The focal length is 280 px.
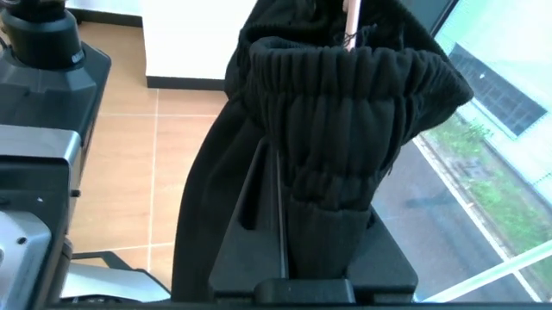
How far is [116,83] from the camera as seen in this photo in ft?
5.64

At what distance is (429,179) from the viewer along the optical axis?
3.524ft

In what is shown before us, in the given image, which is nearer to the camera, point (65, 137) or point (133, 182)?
point (65, 137)

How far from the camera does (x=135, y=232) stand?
3.737 feet

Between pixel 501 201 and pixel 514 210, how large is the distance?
40mm

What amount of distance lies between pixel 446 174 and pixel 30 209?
1.15 metres

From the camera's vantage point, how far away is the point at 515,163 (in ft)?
2.58

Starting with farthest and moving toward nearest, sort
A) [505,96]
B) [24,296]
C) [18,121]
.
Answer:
1. [505,96]
2. [18,121]
3. [24,296]

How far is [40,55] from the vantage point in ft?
1.31

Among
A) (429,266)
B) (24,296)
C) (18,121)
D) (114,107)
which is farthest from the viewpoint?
(114,107)

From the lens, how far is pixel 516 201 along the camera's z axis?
0.78 metres

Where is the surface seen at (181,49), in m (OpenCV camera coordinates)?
(-0.496, -0.568, 1.510)

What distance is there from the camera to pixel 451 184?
3.227 ft

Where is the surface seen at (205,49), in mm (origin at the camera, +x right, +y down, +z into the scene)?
(-373, -582, 1547)

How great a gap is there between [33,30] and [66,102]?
102 mm

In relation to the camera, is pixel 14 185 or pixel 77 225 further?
pixel 77 225

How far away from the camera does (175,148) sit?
1.48m

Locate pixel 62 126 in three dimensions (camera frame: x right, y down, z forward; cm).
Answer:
(-29.1, -3.7, 38.0)

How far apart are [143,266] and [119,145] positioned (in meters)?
0.66

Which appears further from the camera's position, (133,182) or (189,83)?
(189,83)

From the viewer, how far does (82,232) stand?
3.580 ft

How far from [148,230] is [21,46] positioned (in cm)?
91.9

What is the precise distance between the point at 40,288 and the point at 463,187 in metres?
1.11
